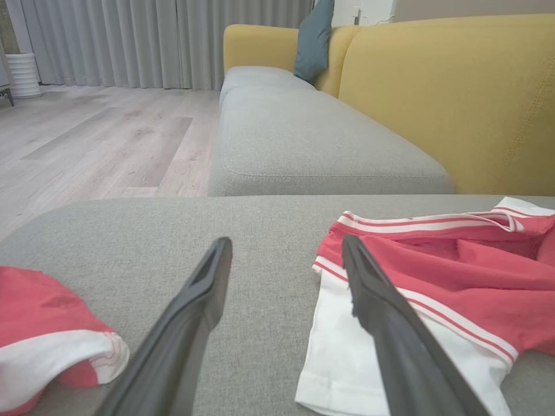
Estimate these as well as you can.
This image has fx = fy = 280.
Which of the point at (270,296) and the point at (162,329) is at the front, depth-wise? point at (162,329)
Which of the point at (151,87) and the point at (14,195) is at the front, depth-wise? point at (14,195)
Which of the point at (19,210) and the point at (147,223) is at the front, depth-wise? point at (147,223)
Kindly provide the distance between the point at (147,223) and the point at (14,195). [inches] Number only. 45.5
